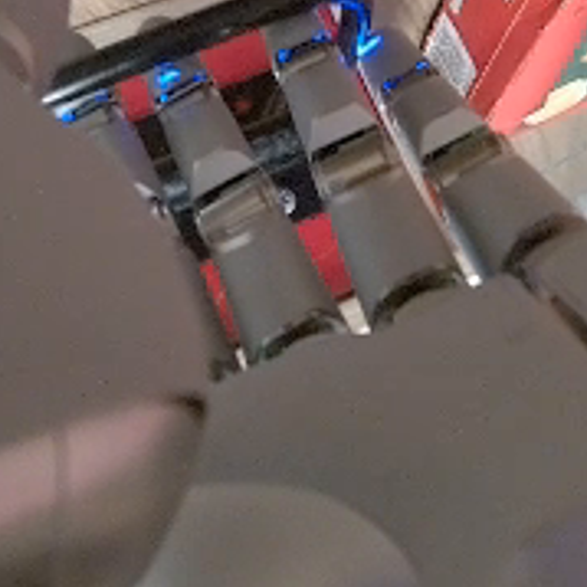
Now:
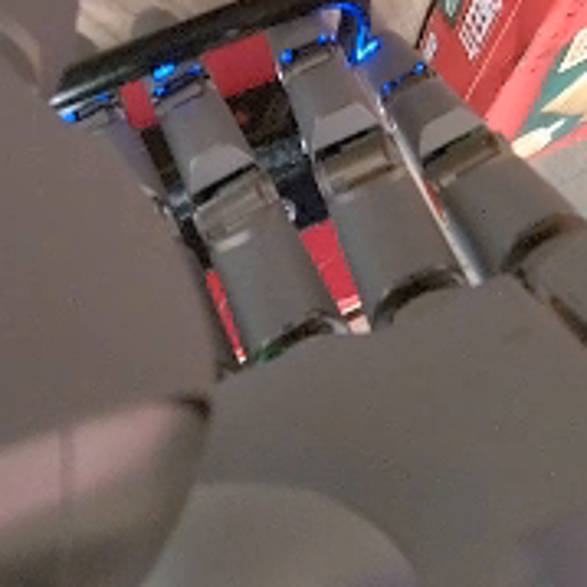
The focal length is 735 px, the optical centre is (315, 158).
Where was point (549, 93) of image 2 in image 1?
out of view
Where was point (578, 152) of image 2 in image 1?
out of view
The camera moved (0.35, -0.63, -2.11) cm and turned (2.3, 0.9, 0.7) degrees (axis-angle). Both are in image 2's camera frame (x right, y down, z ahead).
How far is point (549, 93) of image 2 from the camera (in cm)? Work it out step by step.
In image 1: out of view, so can't triangulate
Depth by eye ≈ 28.1 cm
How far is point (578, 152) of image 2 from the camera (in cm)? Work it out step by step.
In image 1: out of view, so can't triangulate
Depth by eye ≈ 64.2 cm
